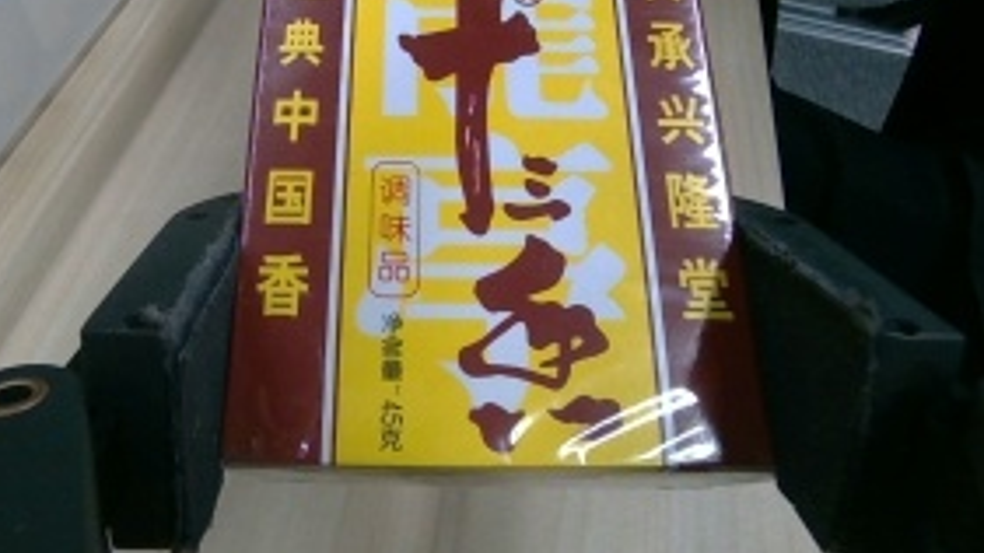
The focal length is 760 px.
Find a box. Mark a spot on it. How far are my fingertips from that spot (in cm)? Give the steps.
Where the fingertips would meet: pixel (478, 250), depth ≈ 11.4 cm
Box: pixel (492, 316), depth ≈ 8.7 cm
Forward = object depth − fingertip depth = 8.7 − 11.4 = -2.7 cm
Right of the fingertips ≈ -0.1 cm
Down from the fingertips ≈ 0.6 cm
Straight-line distance = √(forward² + right² + down²) = √((-2.7)² + (-0.1)² + 0.6²) = 2.8 cm
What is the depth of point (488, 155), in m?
0.095
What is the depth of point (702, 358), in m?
0.085
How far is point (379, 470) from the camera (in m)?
0.083
